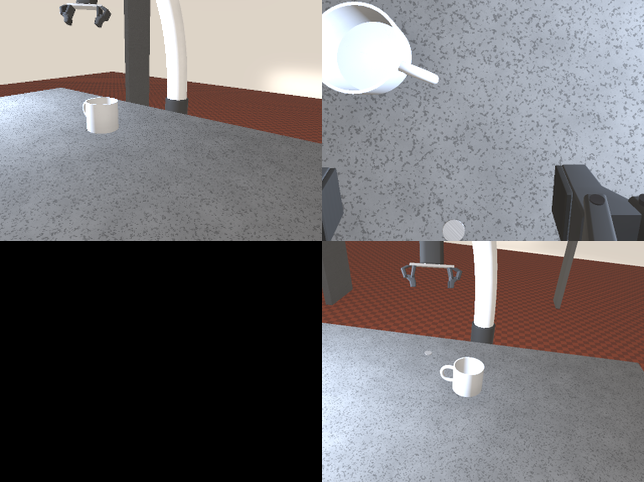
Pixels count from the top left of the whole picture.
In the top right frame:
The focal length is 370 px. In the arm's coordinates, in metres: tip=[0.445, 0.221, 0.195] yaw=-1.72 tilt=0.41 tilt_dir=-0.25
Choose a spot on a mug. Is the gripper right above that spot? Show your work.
Mug: pixel (361, 51)
Going straight down, the gripper lands at: (453, 129)
Error right in the picture ≈ -0.099 m
Error up in the picture ≈ 0.085 m
Picture right, in the arm's axes = (cos(yaw), sin(yaw)) = (cos(-1.72), sin(-1.72)) = (-0.149, -0.989)
Picture up, in the arm's axes = (-sin(yaw), cos(yaw)) = (0.989, -0.149)
Move = error right × picture right + error up × picture up = -0.099 × (-0.149, -0.989) + 0.085 × (0.989, -0.149) = (0.099, 0.085) m
Goal = tip + move = (0.445, 0.221) + (0.099, 0.085) = (0.544, 0.306) m
Distance to move = √(0.099² + 0.085²) = 0.130 m
Lined up (within 0.02 m)? 0.130 ≥ 0.02, so no
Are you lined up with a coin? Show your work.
Coin: pixel (453, 230)
Going straight down, the gripper lands at: (453, 129)
Error right in the picture ≈ -0.001 m
Error up in the picture ≈ -0.108 m
Picture right, in the arm's axes = (cos(yaw), sin(yaw)) = (cos(-1.72), sin(-1.72)) = (-0.149, -0.989)
Picture up, in the arm's axes = (-sin(yaw), cos(yaw)) = (0.989, -0.149)
Move = error right × picture right + error up × picture up = -0.001 × (-0.149, -0.989) + (-0.108) × (0.989, -0.149) = (-0.107, 0.017) m
Goal = tip + move = (0.445, 0.221) + (-0.107, 0.017) = (0.338, 0.238) m
Distance to move = √((-0.107)² + 0.017²) = 0.108 m
Lined up (within 0.02 m)? 0.108 ≥ 0.02, so no
